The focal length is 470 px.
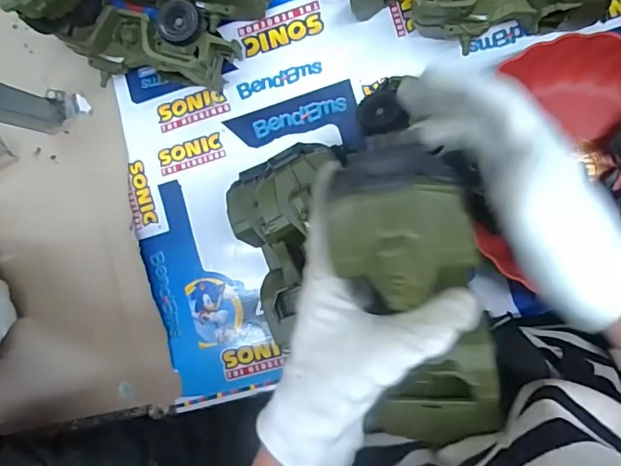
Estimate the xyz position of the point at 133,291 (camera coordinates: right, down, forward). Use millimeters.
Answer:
(-205, 67, 561)

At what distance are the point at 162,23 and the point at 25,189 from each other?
0.936ft

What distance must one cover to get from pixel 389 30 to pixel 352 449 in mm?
416

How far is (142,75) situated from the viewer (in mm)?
551

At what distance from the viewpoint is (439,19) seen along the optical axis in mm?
448

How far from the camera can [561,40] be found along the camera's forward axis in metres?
0.433

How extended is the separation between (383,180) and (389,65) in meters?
0.311

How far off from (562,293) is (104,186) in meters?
0.509

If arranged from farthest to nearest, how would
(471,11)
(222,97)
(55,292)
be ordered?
1. (55,292)
2. (222,97)
3. (471,11)

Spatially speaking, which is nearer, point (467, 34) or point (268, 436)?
point (268, 436)

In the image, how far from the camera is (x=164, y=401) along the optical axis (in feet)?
1.837

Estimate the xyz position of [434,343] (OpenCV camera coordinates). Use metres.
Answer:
(0.066, 0.058, 0.253)

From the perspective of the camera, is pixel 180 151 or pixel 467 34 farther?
pixel 180 151

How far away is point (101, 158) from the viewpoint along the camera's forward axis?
0.572 metres

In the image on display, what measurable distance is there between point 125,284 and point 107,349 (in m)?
0.083

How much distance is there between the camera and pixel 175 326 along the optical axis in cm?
55.4

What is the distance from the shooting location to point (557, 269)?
0.236 meters

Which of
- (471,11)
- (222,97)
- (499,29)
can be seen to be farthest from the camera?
(222,97)

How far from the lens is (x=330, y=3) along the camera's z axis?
0.515 metres

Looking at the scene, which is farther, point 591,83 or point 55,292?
point 55,292

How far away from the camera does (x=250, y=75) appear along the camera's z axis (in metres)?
0.534

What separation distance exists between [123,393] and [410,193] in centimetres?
47.6

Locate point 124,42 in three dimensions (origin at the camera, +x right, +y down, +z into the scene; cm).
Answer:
(-19.9, -20.4, 50.6)
